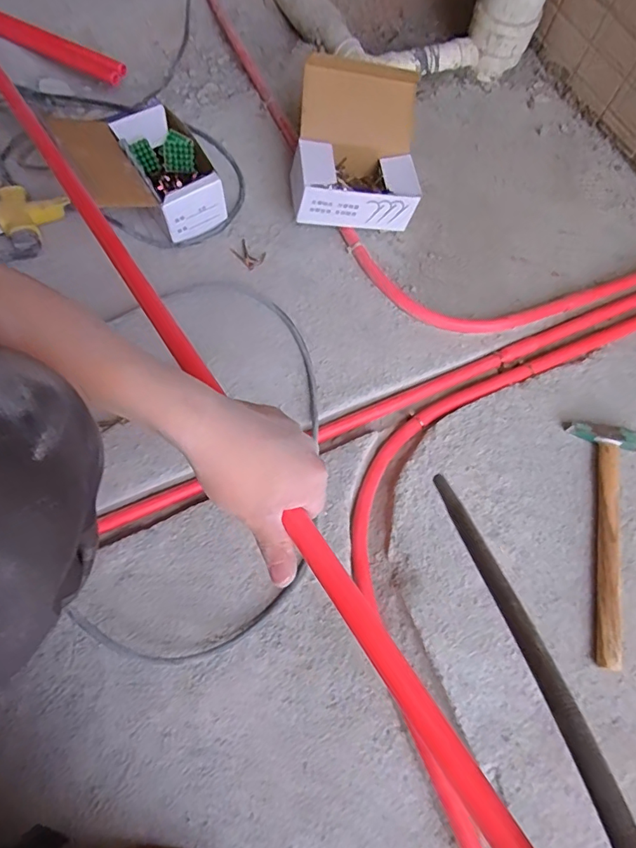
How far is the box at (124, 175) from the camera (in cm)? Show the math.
Edge pixels: (46, 118), (225, 220)
Physical size ≈ 31.0 cm
Size in the image = √((225 − 46)² + (220 − 118)²) = 206 px
Focal length ≈ 490 px
Distance = focal length × physical size / size in the image = 490 × 31.0 / 206 = 73.7 cm
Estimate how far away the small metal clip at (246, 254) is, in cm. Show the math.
Edge pixels: (241, 239), (263, 262)
Physical size ≈ 5.0 cm
Size in the image = √((263 − 241)² + (262 − 239)²) = 32 px
Distance = focal length × physical size / size in the image = 490 × 5.0 / 32 = 76.6 cm
